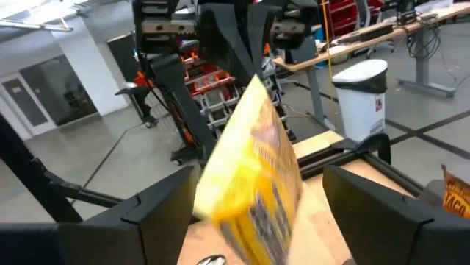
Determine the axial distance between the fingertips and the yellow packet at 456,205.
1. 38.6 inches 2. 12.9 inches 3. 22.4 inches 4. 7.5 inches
4
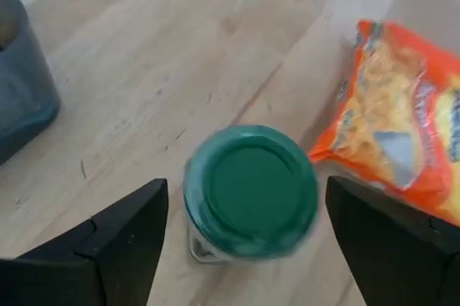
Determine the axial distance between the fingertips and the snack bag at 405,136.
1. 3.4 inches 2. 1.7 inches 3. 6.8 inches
1
